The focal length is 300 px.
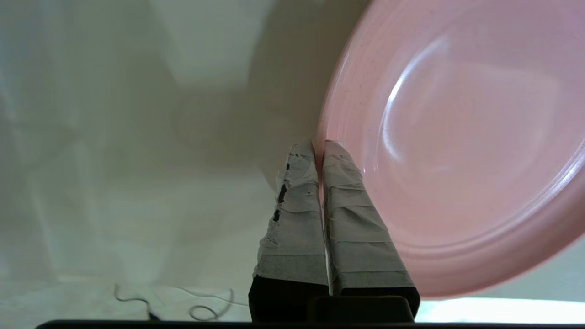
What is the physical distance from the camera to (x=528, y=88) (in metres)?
0.190

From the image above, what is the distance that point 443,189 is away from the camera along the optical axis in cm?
21.5

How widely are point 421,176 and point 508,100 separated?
74mm

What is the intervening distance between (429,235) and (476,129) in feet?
0.275

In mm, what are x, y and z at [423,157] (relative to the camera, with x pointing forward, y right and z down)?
(203, 89, -6)

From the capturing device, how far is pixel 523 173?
0.210 metres

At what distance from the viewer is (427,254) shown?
225 mm

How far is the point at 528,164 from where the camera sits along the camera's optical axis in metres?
0.207

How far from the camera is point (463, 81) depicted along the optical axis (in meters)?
0.188

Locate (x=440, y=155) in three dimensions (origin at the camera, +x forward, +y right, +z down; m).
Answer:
(0.202, 0.100, -0.008)

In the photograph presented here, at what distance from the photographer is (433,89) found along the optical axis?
0.603 feet

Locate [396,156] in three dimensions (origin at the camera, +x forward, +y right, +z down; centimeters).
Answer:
(19.7, 6.9, -0.7)

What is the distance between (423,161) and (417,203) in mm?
33

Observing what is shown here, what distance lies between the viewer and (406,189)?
210mm

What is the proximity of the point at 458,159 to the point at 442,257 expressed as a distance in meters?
0.077

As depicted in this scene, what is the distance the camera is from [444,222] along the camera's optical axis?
22.4 centimetres
